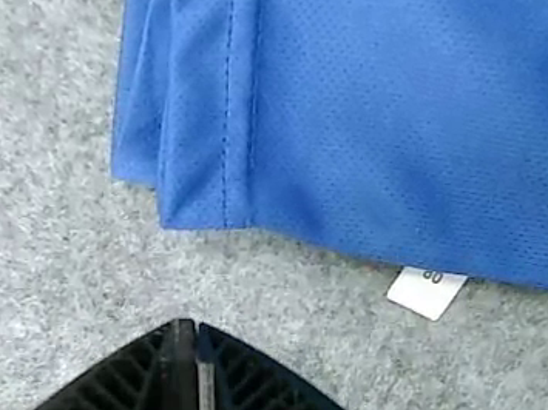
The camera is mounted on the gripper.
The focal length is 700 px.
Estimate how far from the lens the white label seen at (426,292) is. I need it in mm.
161
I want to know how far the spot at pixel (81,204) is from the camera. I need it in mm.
157
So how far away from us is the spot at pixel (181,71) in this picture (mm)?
136
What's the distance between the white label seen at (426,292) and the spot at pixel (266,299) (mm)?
36
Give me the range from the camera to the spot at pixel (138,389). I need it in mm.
110
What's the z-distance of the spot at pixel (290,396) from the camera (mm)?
103
